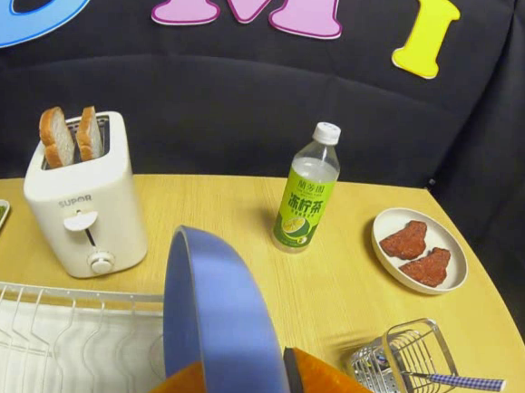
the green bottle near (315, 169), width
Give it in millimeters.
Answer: 57 millimeters
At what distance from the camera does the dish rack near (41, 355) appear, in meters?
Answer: 0.243 meters
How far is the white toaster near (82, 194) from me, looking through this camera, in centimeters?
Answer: 25.2 centimeters
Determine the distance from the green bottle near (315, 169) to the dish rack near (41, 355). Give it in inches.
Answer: 16.3 inches
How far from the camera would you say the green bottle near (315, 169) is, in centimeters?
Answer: 34.1 centimeters
